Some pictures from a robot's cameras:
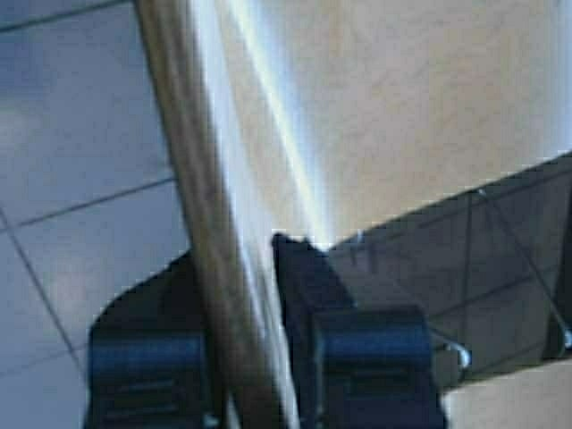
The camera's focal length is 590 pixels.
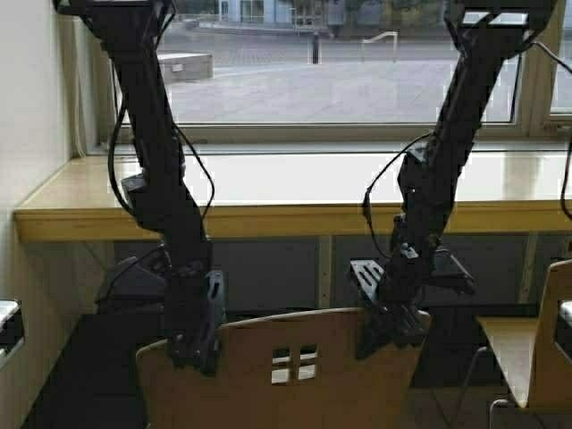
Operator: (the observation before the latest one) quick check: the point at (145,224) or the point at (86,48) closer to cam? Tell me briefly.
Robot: The point at (86,48) is nearer the lens.
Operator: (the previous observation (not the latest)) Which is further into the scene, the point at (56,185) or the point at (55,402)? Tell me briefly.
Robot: The point at (55,402) is deeper.
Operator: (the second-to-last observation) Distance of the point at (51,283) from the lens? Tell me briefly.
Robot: Its depth is about 97.3 centimetres.
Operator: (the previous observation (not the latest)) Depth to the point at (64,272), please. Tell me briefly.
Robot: The camera is 97.3 centimetres from the point at (64,272).
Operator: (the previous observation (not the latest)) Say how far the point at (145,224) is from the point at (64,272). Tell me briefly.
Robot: I'd say 15.5 centimetres.
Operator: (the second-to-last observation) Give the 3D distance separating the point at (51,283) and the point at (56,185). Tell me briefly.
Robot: Somewhere around 17.6 centimetres.
